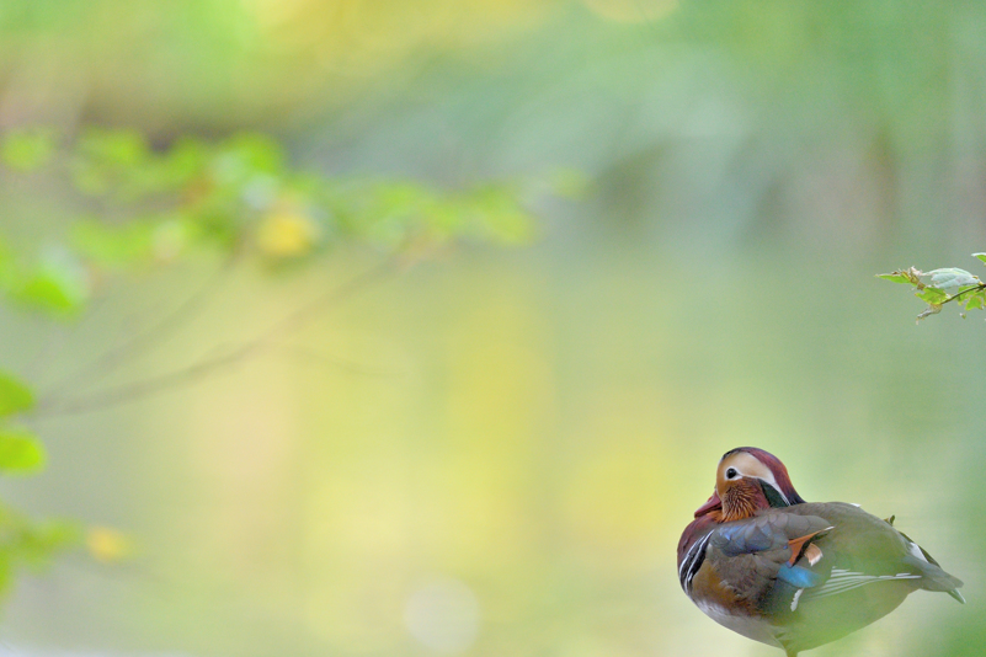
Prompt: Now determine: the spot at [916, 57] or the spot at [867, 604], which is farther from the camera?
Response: The spot at [916, 57]

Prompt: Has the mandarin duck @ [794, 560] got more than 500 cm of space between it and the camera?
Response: No

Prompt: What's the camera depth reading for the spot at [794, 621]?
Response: Roughly 195 cm

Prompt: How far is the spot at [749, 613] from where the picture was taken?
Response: Roughly 198 cm

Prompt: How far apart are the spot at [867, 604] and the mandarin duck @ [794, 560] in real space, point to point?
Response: Roughly 9 cm

